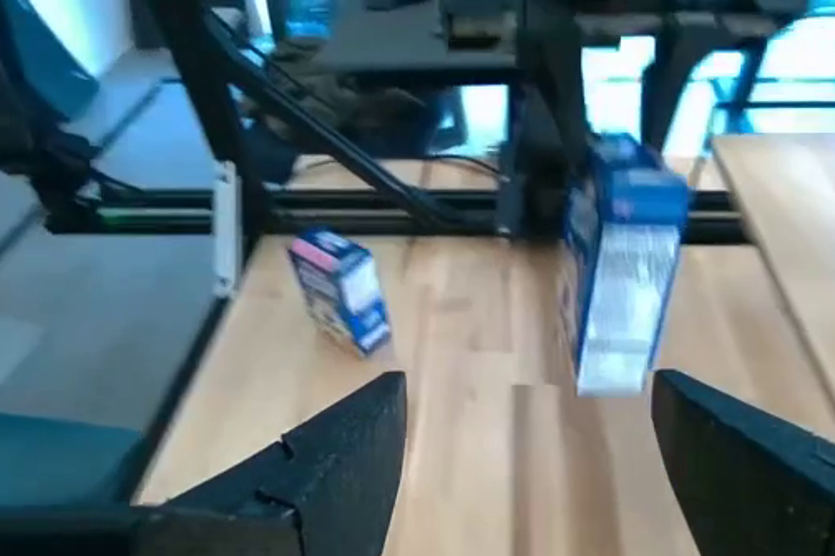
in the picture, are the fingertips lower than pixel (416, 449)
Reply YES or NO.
NO.

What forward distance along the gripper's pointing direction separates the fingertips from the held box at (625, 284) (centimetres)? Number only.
15.9

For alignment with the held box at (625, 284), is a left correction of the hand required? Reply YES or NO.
NO.

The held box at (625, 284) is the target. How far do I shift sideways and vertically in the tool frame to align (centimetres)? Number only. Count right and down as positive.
5.7, 3.1

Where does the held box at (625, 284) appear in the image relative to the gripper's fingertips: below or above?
Above.

